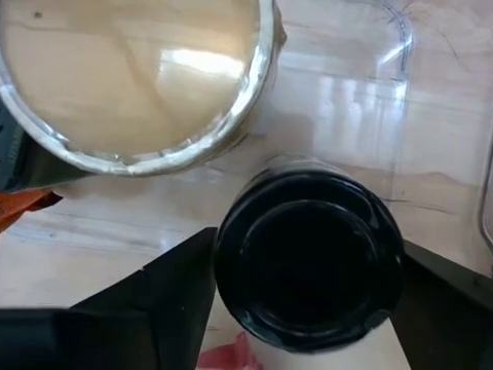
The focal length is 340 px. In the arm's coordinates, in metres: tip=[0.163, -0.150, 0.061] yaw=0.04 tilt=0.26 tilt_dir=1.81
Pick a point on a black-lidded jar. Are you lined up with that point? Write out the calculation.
Black-lidded jar: pixel (308, 256)
Going straight down, the gripper lands at: (298, 243)
Offset right in the image ~ 0.000 m
Offset up in the image ~ 0.006 m, after correcting for the viewing angle (in raw pixels, the point is below the landing spot)
Image right, in the arm's axes = (cos(yaw), sin(yaw)) = (cos(0.04), sin(0.04)) = (0.999, 0.040)
Image up, in the arm's axes = (-sin(yaw), cos(yaw)) = (-0.040, 0.999)
Move = offset right * image right + offset up * image up = 0.000 * (0.999, 0.040) + 0.006 * (-0.040, 0.999) = (0.000, 0.006) m
New position = tip + move = (0.163, -0.150) + (0.000, 0.006) = (0.163, -0.144) m
Length of the move = sqrt(0.000**2 + 0.006**2) = 0.006 m
Lined up (within 0.02 m)? 0.006 < 0.02, so yes
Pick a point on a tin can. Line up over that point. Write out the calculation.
Tin can: pixel (127, 83)
Going straight down, the gripper lands at: (298, 243)
Offset right in the image ~ -0.036 m
Offset up in the image ~ 0.043 m
Image right, in the arm's axes = (cos(yaw), sin(yaw)) = (cos(0.04), sin(0.04)) = (0.999, 0.040)
Image up, in the arm's axes = (-sin(yaw), cos(yaw)) = (-0.040, 0.999)
Move = offset right * image right + offset up * image up = -0.036 * (0.999, 0.040) + 0.043 * (-0.040, 0.999) = (-0.038, 0.042) m
New position = tip + move = (0.163, -0.150) + (-0.038, 0.042) = (0.125, -0.108) m
Length of the move = sqrt((-0.038)**2 + 0.042**2) = 0.057 m
Lined up before the move (within 0.02 m)? 0.057 >= 0.02, so no
